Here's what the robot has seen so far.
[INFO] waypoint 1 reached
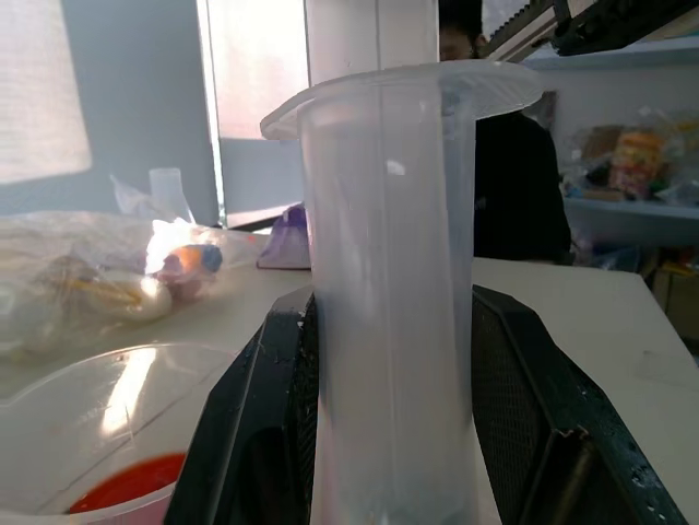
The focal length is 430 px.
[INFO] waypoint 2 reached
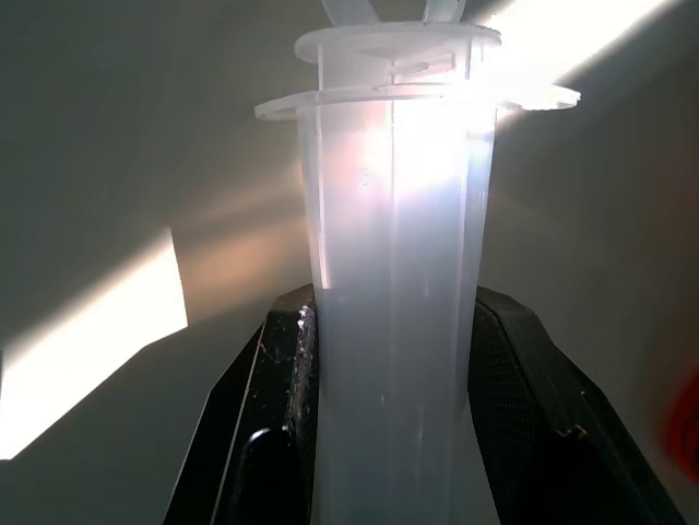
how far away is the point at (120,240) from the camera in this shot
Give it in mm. 107
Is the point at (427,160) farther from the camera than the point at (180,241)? No.
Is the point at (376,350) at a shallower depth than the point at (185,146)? Yes.
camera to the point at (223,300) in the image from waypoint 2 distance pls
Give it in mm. 114
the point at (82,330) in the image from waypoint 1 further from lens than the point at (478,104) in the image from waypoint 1 Yes.
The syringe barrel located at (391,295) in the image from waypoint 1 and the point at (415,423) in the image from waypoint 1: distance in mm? 27
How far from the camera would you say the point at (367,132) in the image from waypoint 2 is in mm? 74
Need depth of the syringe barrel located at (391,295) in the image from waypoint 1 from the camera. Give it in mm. 82
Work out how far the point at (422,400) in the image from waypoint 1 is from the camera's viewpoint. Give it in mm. 85
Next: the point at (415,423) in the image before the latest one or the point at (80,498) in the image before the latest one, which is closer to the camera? point at (415,423) in the image before the latest one
